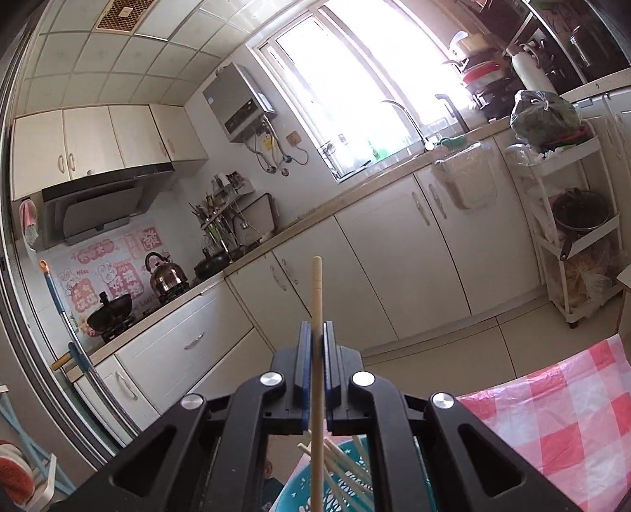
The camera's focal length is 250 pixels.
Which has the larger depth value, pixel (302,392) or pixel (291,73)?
That would be pixel (291,73).
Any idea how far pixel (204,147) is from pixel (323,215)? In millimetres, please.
It comes to 1406 mm.
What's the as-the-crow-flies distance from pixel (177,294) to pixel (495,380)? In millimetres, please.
Straight line: 1571 mm.
